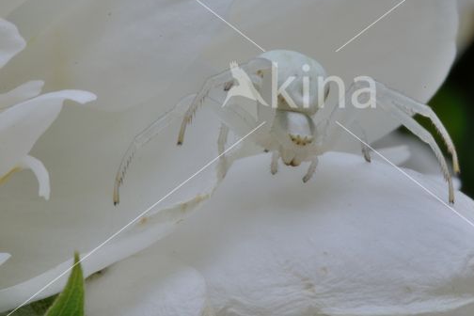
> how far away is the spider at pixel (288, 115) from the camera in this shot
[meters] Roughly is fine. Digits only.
0.14
